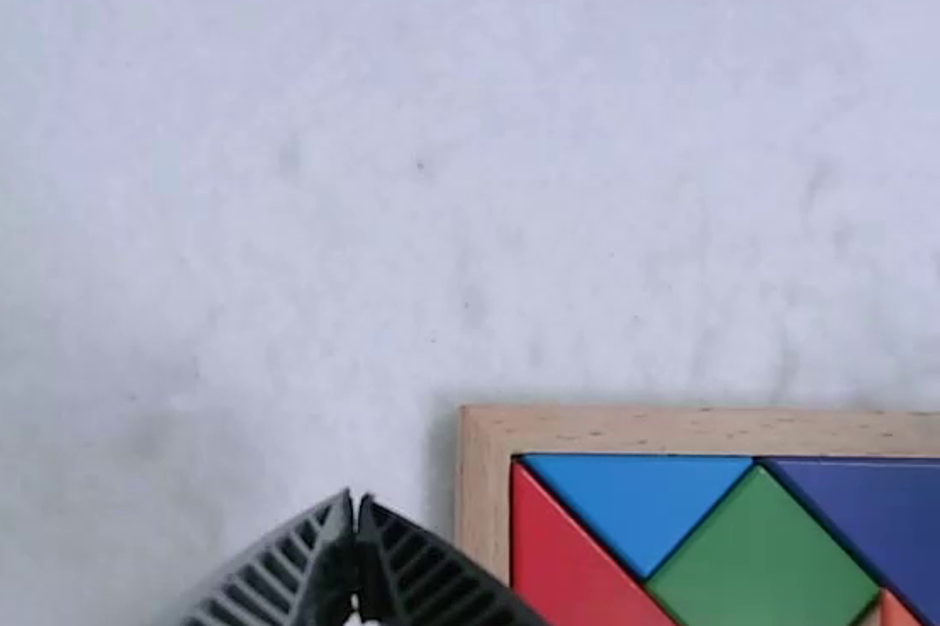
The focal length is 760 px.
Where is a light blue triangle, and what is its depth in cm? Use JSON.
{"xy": [640, 501], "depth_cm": 15.0}
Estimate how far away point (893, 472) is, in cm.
15.4
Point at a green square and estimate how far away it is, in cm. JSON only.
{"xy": [760, 586], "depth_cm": 14.9}
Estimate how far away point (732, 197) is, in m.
0.169
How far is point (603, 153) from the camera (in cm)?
16.9
